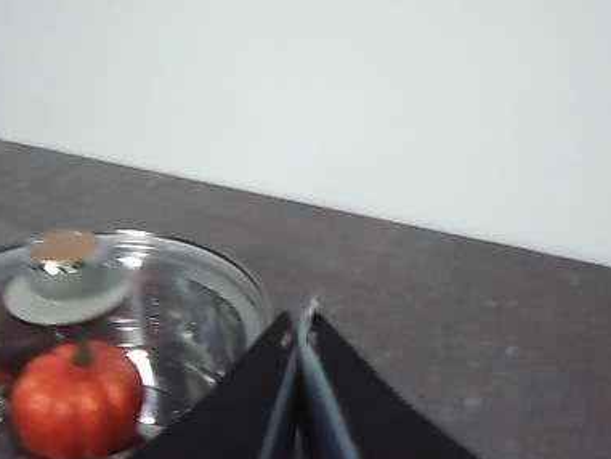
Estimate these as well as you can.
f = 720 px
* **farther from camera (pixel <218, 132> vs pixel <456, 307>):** pixel <218, 132>
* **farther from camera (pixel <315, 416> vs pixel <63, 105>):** pixel <63, 105>
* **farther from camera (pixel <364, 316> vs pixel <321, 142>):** pixel <321, 142>
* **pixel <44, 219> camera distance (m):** 0.869
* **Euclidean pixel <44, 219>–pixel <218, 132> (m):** 0.239
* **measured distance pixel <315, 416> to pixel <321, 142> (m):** 0.783
